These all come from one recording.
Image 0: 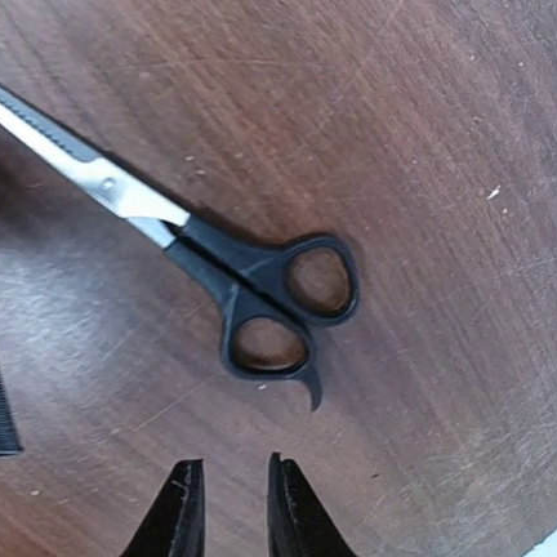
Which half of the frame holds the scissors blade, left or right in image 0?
left

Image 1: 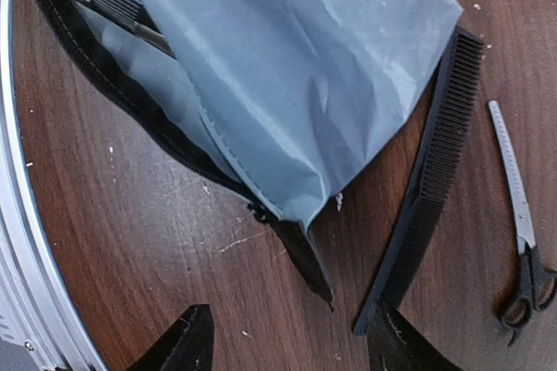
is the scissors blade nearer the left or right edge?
right

